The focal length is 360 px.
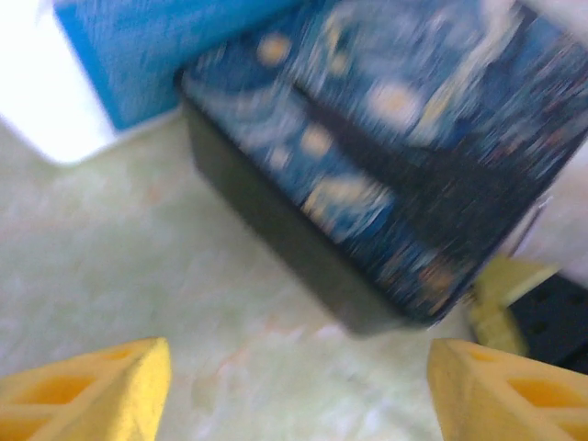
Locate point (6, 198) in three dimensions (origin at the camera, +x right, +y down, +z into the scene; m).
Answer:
(-0.187, -0.014, 0.233)

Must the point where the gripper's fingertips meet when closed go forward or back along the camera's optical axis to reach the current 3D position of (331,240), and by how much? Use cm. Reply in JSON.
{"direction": "forward", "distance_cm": 6.8}

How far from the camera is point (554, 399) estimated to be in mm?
69

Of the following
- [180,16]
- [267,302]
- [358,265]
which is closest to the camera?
[358,265]

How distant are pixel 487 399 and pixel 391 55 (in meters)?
0.197

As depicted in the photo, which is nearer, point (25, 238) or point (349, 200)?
point (349, 200)

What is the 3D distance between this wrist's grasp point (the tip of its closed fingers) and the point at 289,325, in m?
0.138

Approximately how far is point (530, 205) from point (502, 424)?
15.7cm

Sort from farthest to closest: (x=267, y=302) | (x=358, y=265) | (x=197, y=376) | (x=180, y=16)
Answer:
(x=267, y=302), (x=197, y=376), (x=180, y=16), (x=358, y=265)

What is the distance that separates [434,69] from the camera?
0.697 feet

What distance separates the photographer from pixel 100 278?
223 millimetres

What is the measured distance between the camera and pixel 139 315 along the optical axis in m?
0.218

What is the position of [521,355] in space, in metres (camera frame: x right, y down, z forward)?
(0.112, 0.066, 0.175)

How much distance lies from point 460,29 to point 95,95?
0.739 feet

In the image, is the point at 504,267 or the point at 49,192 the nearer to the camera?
the point at 504,267

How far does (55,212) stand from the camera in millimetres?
234

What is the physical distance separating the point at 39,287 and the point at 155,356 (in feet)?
0.587

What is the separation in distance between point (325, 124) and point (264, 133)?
1.28 inches

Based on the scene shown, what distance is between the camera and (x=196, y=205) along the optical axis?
0.820 feet

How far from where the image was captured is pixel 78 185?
24.4cm

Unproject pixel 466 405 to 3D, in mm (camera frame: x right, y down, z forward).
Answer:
(36, 38, 74)

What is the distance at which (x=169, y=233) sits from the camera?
24.0cm

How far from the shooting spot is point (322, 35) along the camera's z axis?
210 mm

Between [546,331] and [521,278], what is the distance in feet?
0.094

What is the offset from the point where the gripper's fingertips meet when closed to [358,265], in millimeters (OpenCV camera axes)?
(27, -10, 64)

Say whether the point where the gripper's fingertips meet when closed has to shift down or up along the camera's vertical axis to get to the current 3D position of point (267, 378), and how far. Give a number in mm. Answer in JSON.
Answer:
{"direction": "down", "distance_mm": 65}
